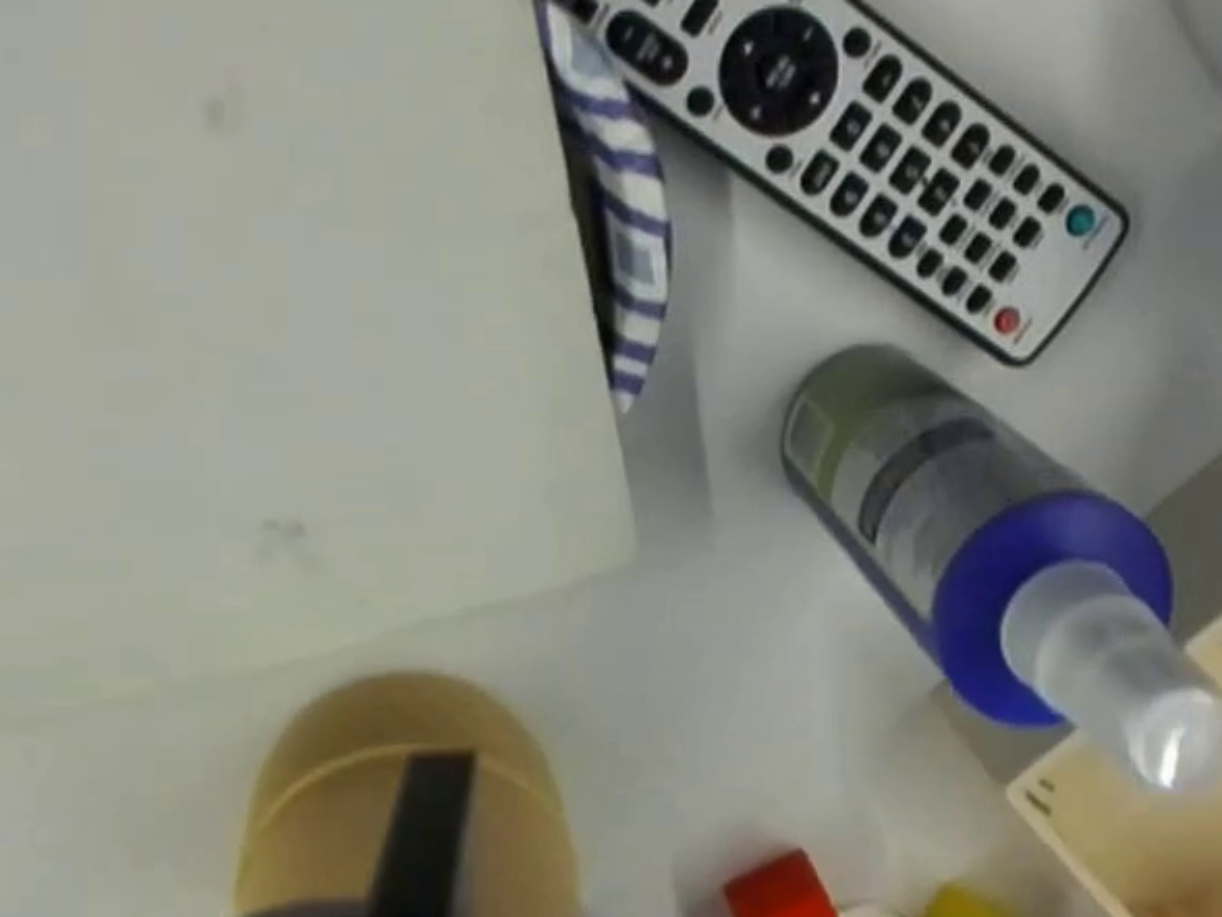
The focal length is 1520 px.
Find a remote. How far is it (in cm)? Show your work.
Pixel: (764, 61)
Opposite edges: (737, 168), (863, 6)
Span in pixels = sqrt((863 - 737)^2 + (168 - 6)^2) = 205 px
True span ≈ 4.9 cm
Depth = focal length * true span / span in pixels = 1520 * 4.9 / 205 = 36.3 cm
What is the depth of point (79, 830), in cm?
44.3
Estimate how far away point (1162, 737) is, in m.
0.26
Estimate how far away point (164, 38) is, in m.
0.34
